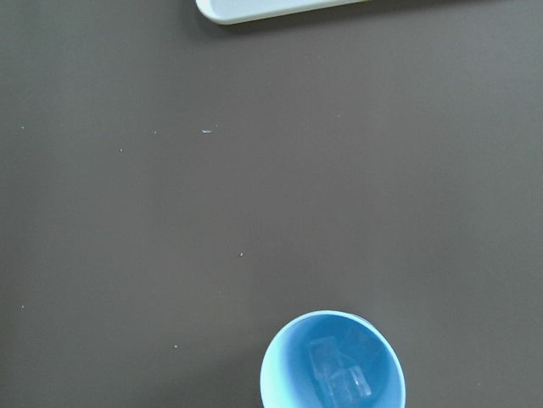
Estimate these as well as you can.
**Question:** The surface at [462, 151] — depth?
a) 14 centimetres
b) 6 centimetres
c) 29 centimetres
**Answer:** c) 29 centimetres

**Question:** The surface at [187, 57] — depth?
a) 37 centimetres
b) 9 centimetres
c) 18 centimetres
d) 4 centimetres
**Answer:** a) 37 centimetres

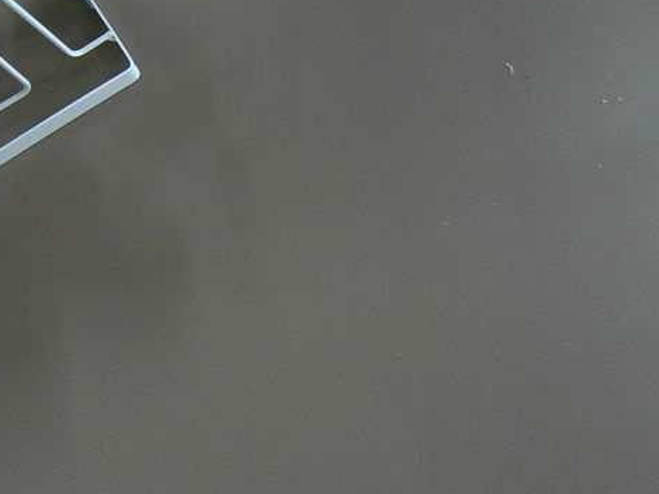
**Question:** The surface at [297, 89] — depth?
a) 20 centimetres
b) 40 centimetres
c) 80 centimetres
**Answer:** b) 40 centimetres

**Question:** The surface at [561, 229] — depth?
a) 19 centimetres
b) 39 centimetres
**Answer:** b) 39 centimetres

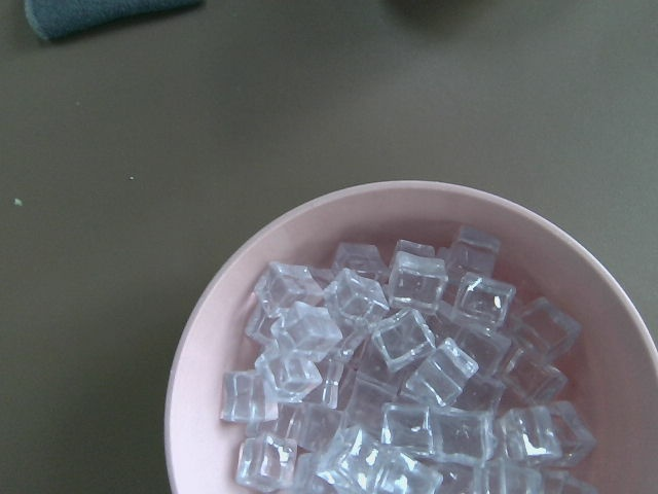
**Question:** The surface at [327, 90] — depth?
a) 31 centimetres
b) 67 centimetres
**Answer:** a) 31 centimetres

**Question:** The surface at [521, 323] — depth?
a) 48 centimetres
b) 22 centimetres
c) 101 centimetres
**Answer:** b) 22 centimetres

